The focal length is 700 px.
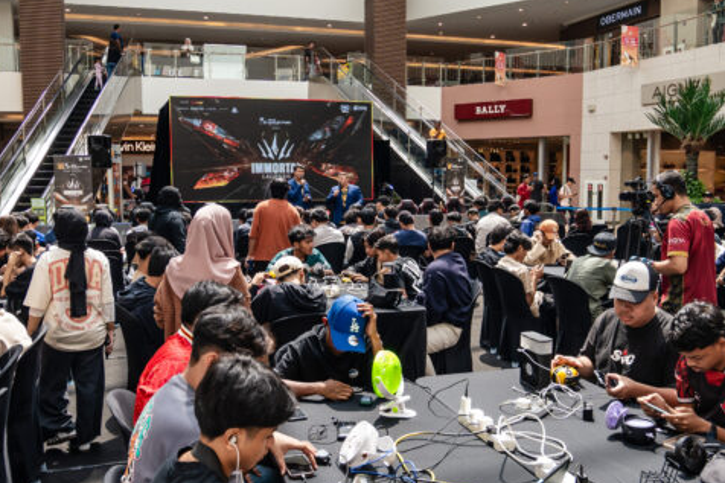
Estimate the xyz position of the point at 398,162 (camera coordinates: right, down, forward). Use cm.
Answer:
(97, -207, 1832)

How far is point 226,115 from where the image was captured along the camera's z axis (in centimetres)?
1540

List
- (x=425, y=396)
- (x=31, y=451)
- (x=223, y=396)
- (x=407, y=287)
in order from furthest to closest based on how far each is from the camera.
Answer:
(x=407, y=287), (x=31, y=451), (x=425, y=396), (x=223, y=396)

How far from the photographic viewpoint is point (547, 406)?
10.4 feet

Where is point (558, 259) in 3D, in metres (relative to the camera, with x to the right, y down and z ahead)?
(2.12, 0.20, 7.43)

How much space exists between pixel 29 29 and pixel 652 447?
808 inches

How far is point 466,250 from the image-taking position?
8126 millimetres

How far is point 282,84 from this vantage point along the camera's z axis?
20.2 metres

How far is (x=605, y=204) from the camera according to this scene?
21.0m

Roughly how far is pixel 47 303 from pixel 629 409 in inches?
144

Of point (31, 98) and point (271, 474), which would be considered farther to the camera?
point (31, 98)

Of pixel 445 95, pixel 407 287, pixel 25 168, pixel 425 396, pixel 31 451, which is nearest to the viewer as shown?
pixel 425 396

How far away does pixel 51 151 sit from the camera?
1579 cm

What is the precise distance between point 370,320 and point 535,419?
957mm

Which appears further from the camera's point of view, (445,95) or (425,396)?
(445,95)

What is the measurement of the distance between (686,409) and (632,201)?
6002mm

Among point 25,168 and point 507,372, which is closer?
point 507,372

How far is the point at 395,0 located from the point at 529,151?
305 inches

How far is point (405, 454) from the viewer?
2.75 meters

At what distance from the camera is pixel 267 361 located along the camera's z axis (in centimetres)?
314

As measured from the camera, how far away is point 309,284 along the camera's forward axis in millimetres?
5058

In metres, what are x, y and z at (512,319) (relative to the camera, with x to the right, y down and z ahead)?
(1.43, 0.74, 6.55)

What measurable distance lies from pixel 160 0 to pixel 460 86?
10.5 metres
